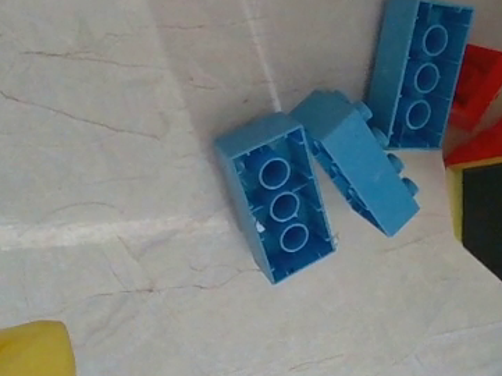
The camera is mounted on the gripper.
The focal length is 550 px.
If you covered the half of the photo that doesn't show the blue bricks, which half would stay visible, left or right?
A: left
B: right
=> B
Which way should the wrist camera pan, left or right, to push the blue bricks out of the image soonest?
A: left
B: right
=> A
